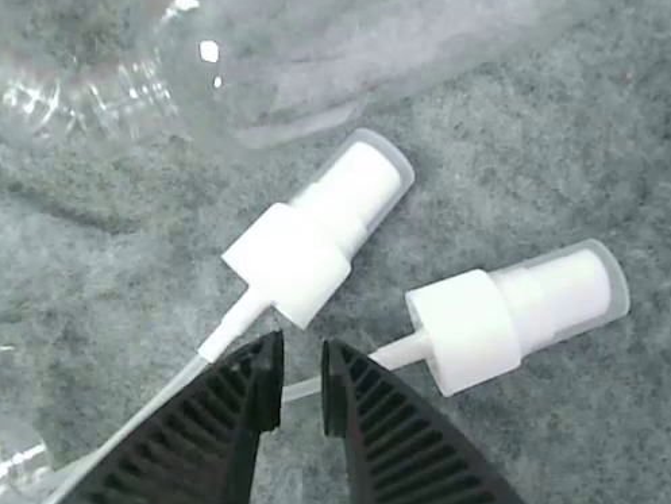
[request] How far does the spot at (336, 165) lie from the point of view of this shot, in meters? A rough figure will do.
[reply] It's roughly 0.14 m from the lens.
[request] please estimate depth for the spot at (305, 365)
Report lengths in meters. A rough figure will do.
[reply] The camera is 0.14 m from the spot at (305, 365).
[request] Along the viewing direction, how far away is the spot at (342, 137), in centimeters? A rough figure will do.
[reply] Estimated at 15 cm.
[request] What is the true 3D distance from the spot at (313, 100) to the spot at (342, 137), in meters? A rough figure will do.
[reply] I get 0.01 m.
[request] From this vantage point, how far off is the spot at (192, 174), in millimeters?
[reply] Maybe 145 mm.
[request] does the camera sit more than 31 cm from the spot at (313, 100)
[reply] no
